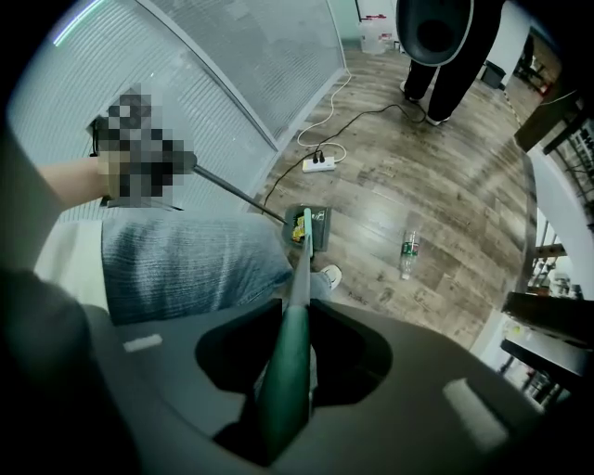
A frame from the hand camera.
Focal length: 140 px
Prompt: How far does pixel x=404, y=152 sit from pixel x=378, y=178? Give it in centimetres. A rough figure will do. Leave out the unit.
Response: 27

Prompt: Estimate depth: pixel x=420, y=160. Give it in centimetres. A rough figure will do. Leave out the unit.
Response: 64

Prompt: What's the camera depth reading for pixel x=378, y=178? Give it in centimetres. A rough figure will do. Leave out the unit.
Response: 73

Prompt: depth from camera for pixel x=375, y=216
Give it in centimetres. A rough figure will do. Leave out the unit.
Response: 71

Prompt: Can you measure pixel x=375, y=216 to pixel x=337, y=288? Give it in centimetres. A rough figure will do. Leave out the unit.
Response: 44

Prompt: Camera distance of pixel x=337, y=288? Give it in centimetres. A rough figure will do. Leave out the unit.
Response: 72

